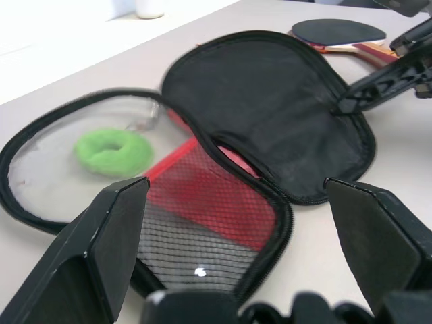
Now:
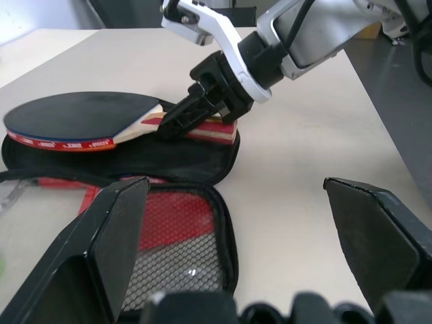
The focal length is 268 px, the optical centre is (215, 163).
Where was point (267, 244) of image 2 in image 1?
hidden
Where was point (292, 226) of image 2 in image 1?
[413, 200]
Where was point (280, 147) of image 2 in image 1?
[416, 131]
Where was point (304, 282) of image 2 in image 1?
hidden
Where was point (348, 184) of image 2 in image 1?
on the gripper
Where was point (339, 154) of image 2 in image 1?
out of view
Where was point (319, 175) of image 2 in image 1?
out of view
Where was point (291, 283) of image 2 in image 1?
hidden
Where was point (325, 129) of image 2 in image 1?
out of view
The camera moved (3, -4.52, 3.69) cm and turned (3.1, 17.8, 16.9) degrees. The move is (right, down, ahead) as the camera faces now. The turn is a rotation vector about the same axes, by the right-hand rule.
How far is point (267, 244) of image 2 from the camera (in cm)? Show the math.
In image 1: hidden, so can't triangulate
Estimated depth ≈ 20.2 cm
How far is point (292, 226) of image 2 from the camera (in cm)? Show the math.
In image 1: (413, 200)
Lens distortion: small
Without the rotation = (413, 200) rotated by (-3.1, -17.8, -16.9) degrees = (310, 169)
Parallax in y = 169 − 226 = -57 px
Pixels from centre = 169 − 163 = 6 px
Depth = (focal length × move down − pixels from centre × move ahead) ÷ parallax = (268 × (-4.52) − 6 × 3.69) ÷ (-57) = (-1211.36 − 22.14) ÷ (-57) = -1233.5 ÷ (-57) = 21.6 cm
